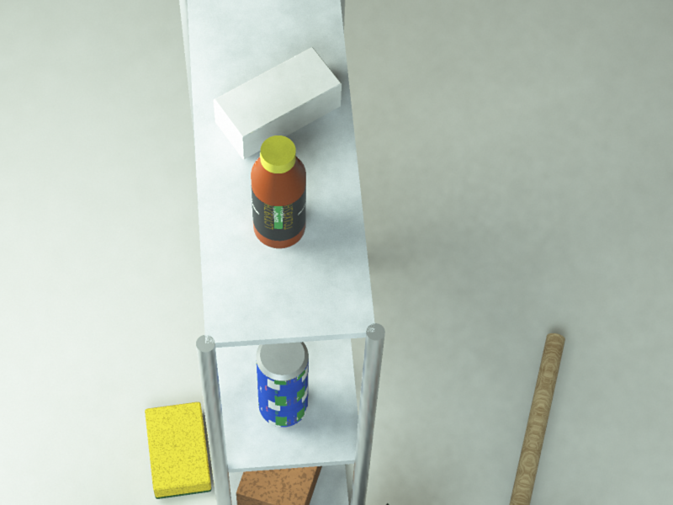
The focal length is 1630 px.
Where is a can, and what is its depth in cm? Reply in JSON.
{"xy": [283, 382], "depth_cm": 163.5}
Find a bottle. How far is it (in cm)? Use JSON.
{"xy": [278, 194], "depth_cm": 140.1}
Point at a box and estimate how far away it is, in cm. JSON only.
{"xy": [278, 102], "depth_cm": 151.1}
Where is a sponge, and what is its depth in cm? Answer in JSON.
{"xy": [177, 450], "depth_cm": 204.4}
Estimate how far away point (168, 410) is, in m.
2.07
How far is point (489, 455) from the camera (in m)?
2.09
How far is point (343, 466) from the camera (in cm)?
206.5
